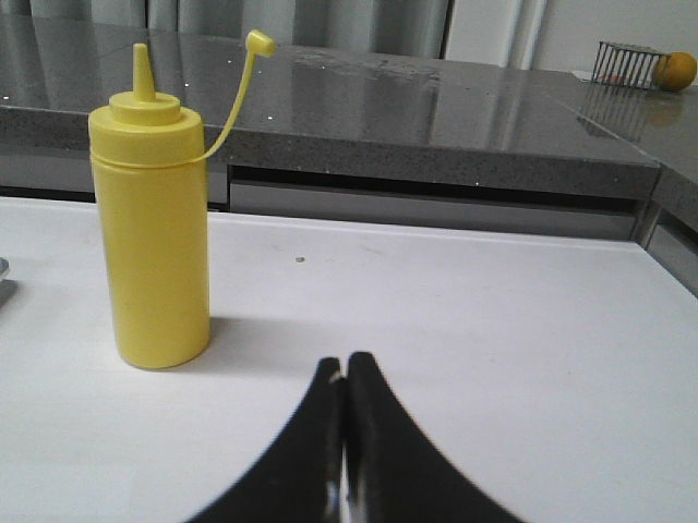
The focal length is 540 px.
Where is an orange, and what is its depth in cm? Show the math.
Position in the image: (672, 75)
Opposite edges: (675, 52), (675, 90)
Span in the image = 90 - 52 = 38 px
True span ≈ 6.8 cm
Distance from the camera = focal length * true span / span in the image = 540 * 6.8 / 38 = 96.6 cm
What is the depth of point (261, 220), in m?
0.571
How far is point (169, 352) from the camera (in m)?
0.355
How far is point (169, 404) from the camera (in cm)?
33.5
